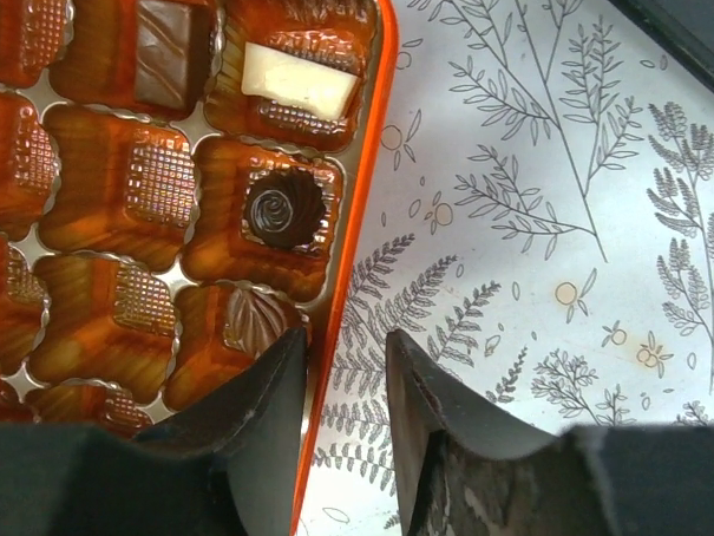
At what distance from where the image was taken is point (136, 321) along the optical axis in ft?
0.581

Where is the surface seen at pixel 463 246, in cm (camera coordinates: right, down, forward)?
(4.0, -0.8, 19.3)

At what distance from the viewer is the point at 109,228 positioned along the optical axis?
16.6 centimetres

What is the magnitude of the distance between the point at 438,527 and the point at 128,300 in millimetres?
146

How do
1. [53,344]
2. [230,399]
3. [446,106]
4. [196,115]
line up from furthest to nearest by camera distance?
[446,106] > [53,344] > [196,115] > [230,399]

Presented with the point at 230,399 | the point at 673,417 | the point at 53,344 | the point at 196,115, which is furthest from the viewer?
the point at 673,417

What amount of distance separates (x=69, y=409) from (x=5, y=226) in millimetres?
62

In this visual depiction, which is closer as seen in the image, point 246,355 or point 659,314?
point 246,355

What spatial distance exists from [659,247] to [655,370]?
4.9 centimetres

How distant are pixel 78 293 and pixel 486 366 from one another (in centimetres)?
15.1

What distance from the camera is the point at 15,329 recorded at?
0.171m

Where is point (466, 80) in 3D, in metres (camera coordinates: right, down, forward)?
(0.039, -0.066, 0.181)

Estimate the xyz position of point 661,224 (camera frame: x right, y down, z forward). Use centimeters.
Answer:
(11.3, -1.6, 19.0)

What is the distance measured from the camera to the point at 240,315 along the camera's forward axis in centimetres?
16.8

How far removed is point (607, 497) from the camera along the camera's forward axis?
0.031m

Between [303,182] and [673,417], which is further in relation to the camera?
[673,417]

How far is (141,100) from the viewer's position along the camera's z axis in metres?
0.155

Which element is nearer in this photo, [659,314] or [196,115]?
[196,115]

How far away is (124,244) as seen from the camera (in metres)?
0.162

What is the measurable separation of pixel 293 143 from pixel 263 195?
0.065 ft

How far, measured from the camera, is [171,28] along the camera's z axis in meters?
0.153

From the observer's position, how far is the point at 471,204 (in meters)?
0.190

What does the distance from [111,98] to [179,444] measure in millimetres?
121
